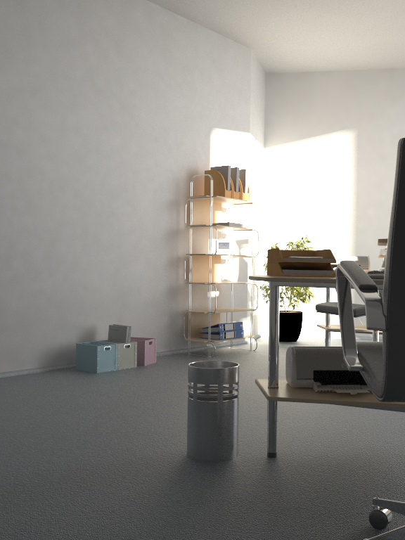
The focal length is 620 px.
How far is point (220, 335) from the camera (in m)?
5.589
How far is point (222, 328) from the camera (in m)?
5.581
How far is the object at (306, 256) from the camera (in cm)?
266.0
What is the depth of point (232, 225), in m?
5.686
